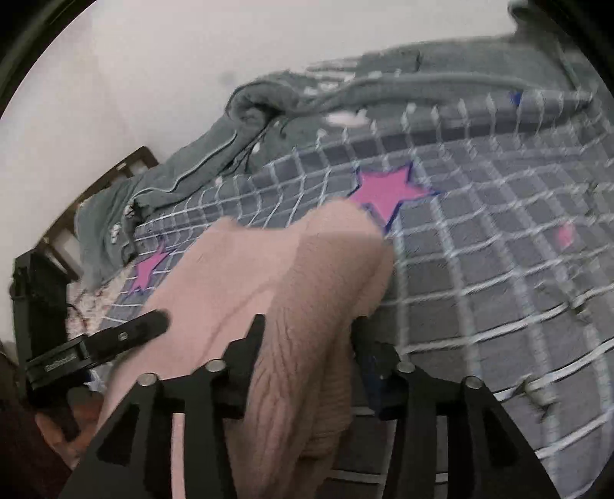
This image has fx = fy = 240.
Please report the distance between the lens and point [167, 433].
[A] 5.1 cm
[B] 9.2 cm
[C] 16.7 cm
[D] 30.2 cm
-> A
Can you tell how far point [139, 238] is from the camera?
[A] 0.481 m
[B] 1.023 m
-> A
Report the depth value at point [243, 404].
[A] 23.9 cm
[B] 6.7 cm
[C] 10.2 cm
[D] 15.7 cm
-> B
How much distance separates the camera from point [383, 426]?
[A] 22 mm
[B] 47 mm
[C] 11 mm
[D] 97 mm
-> D
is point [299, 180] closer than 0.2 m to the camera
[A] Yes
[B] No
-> B
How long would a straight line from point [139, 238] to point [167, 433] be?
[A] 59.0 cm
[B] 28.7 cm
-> A
